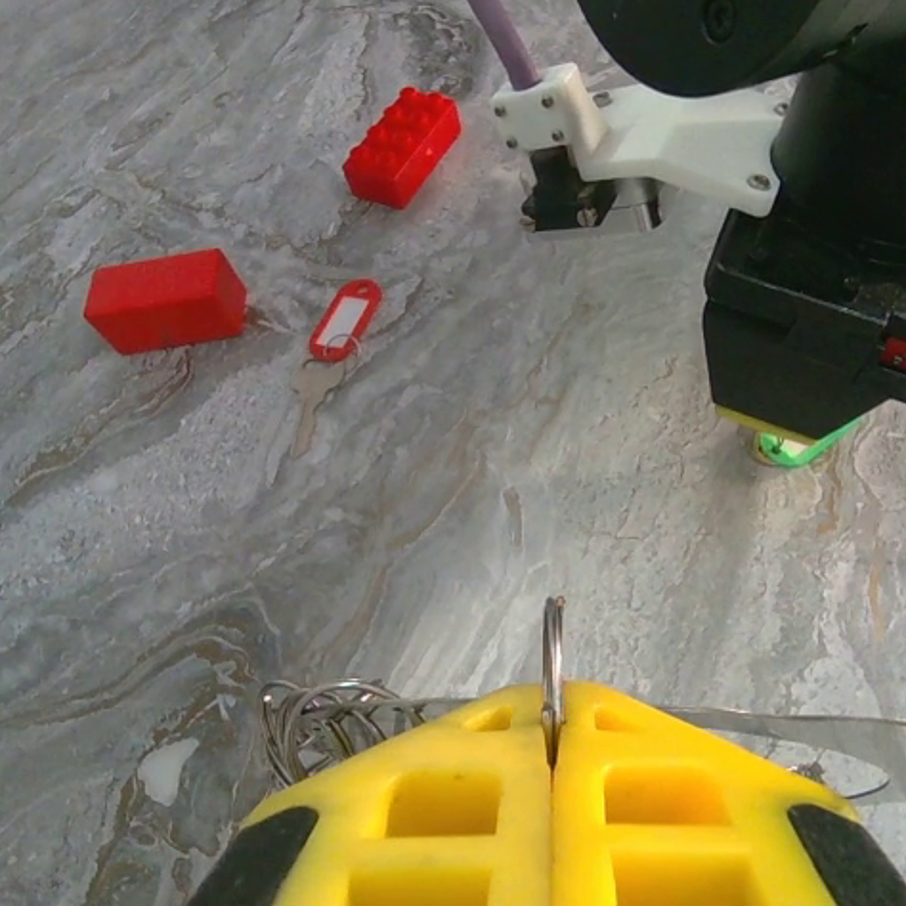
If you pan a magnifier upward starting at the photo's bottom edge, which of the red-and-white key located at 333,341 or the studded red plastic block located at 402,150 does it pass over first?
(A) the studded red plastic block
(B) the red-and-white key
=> B
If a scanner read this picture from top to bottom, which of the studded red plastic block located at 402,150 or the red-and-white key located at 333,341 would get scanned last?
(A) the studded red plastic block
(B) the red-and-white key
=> B
